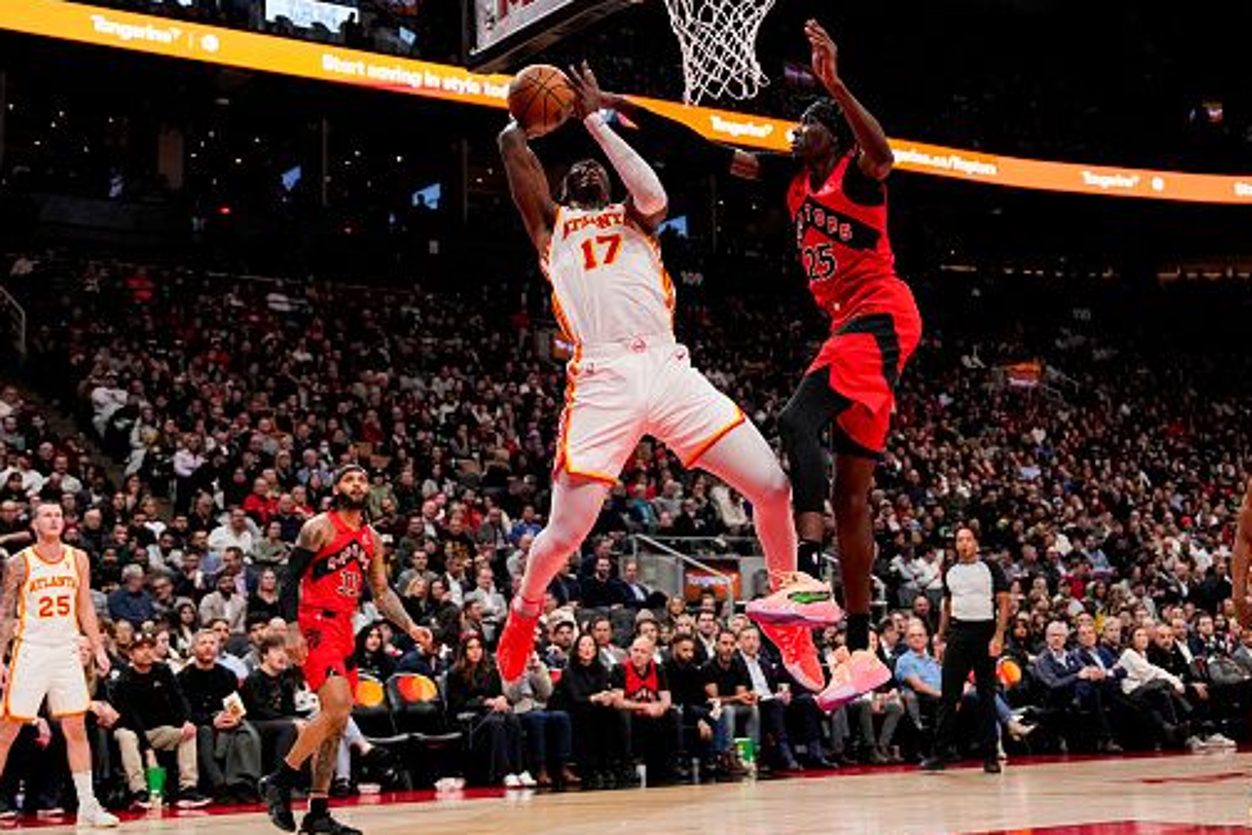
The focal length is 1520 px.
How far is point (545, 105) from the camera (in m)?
5.605
